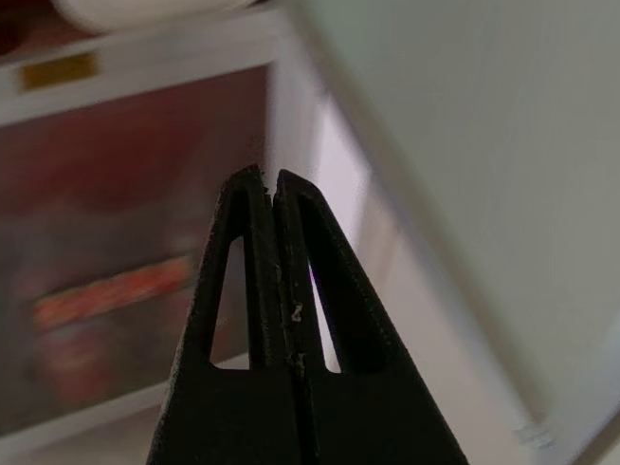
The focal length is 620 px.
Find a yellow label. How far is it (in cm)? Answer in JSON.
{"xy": [69, 68], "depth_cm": 72.4}
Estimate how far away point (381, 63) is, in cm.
53.3
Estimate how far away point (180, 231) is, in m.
0.98
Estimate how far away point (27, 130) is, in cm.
76.2
